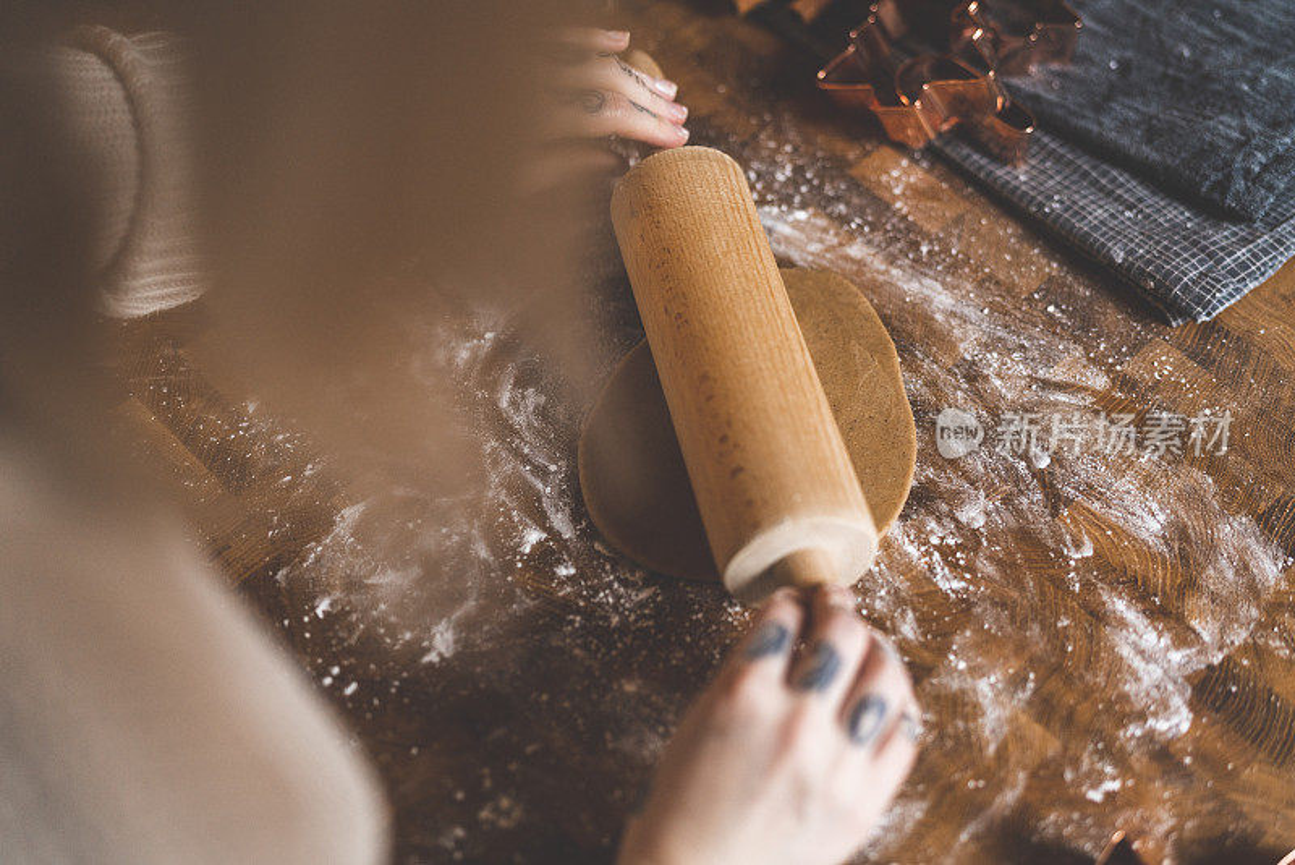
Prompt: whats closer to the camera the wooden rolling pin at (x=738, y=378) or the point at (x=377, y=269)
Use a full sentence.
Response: Of the wooden rolling pin at (x=738, y=378) and the point at (x=377, y=269), nearest the camera position is the wooden rolling pin at (x=738, y=378).

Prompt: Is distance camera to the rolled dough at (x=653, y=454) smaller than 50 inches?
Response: Yes

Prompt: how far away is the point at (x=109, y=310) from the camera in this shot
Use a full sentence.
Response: From the lens, the point at (x=109, y=310) is about 22.0 inches away.

